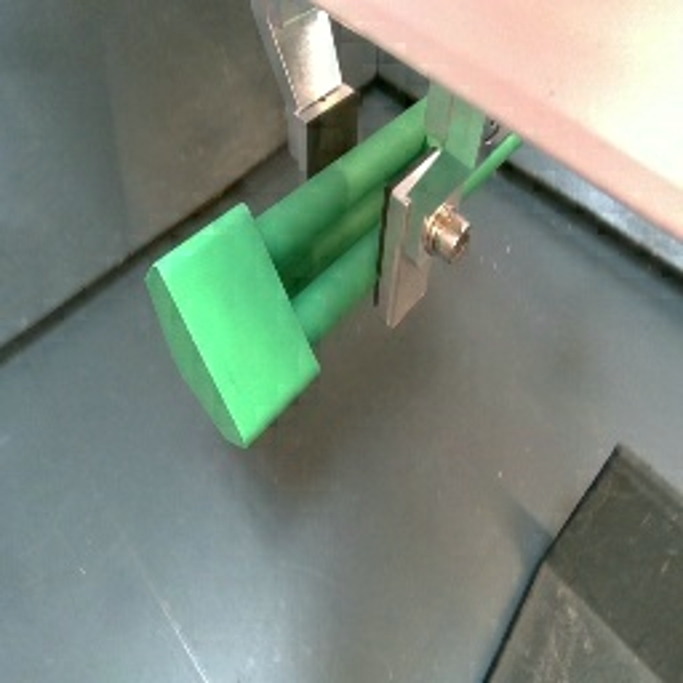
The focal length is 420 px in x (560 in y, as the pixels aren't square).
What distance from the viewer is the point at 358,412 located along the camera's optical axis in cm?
18.2

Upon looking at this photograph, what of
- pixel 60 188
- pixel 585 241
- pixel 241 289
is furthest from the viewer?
pixel 585 241

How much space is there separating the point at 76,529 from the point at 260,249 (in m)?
0.113

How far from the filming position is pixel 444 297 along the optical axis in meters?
0.213

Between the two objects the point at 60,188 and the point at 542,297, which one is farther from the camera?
the point at 542,297

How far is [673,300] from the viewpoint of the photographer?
21.7 centimetres

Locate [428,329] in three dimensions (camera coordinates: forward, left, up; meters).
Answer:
(0.204, -0.046, 0.005)

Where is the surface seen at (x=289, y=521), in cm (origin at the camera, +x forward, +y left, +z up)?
(16.0, 1.7, -5.1)

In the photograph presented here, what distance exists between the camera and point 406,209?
11.5cm

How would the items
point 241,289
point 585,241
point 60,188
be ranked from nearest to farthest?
point 241,289 → point 60,188 → point 585,241

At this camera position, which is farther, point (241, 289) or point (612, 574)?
point (612, 574)

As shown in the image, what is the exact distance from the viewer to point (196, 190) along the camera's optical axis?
226 millimetres

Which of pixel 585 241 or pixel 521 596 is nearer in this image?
pixel 521 596

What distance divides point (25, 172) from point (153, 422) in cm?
10.2

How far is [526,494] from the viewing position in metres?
0.168

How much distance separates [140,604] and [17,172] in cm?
14.9

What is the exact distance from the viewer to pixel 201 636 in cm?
14.1

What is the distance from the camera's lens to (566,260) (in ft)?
0.748

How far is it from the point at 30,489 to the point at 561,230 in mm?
277

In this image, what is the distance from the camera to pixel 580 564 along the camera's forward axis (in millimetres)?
143

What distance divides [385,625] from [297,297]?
90 mm

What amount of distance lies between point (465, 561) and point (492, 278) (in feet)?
0.373

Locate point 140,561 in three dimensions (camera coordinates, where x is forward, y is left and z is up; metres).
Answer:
(0.152, 0.071, -0.060)
